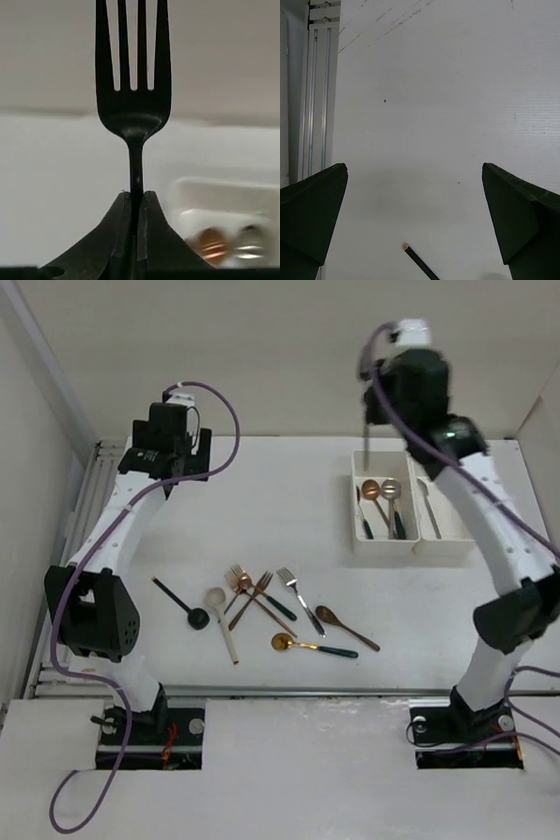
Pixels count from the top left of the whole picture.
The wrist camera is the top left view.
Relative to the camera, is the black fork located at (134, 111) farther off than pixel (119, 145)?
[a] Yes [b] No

[b]

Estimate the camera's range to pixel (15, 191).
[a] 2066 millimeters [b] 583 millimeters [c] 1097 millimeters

[b]

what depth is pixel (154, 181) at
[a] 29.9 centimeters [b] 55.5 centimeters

[b]

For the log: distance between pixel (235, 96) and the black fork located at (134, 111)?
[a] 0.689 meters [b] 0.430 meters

[b]

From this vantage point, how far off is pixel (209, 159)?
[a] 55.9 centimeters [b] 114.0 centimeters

[a]

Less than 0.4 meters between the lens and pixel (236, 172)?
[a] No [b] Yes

[a]

